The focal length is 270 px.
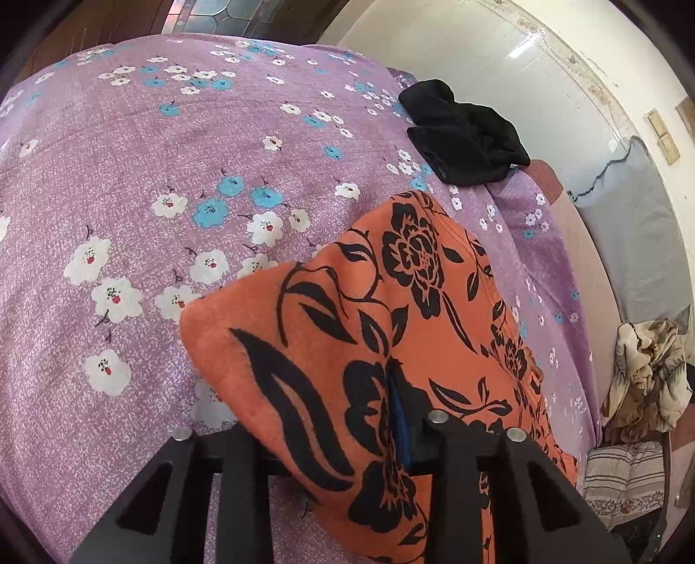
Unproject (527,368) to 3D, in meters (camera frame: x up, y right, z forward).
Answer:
(-0.081, 0.209, 0.247)

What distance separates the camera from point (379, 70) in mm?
484

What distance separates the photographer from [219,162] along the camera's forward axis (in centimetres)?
14.5

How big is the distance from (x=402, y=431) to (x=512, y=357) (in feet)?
0.70

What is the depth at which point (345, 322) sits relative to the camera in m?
0.10

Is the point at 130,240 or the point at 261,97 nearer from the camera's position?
the point at 130,240

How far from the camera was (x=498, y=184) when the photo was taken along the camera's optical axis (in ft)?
1.52

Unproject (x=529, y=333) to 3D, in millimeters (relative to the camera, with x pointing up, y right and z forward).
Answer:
(-57, 296, 354)

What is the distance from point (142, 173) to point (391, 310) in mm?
164

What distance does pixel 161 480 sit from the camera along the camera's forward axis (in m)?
0.05

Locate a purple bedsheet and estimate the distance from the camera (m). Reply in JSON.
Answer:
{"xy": [174, 182], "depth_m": 0.119}

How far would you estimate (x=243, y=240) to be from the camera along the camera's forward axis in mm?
132

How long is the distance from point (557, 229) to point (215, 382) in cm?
60.4

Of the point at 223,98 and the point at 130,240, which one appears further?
the point at 223,98

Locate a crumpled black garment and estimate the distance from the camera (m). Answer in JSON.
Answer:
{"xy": [465, 139], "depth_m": 0.376}

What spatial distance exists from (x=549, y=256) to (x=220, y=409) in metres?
0.61

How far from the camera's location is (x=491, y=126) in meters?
0.46

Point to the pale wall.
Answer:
(500, 65)

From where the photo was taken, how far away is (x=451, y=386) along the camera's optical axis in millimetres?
143

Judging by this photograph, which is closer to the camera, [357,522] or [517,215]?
[357,522]
